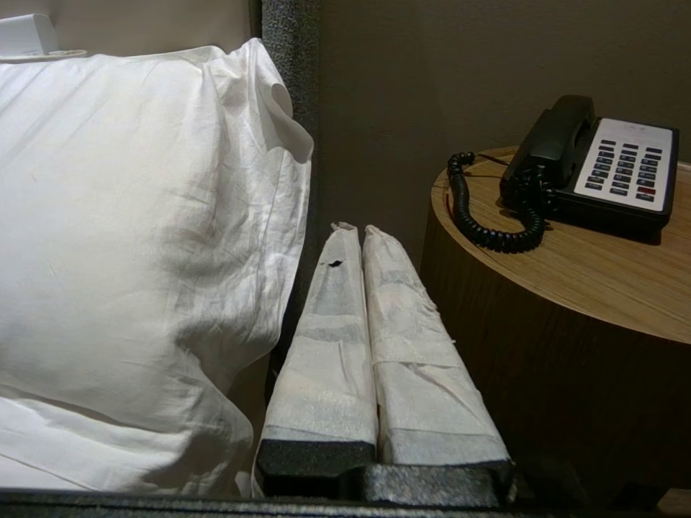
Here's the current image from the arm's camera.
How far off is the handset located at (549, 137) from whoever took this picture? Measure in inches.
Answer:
roughly 19.6 in
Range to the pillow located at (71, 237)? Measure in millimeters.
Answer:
roughly 288 mm
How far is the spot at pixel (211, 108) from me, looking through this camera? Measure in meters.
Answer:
roughly 0.417 m
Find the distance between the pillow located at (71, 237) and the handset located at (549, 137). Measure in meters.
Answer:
roughly 0.454 m
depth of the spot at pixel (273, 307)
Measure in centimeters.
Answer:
roughly 40.4 cm
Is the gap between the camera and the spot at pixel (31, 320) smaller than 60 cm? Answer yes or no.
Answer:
yes
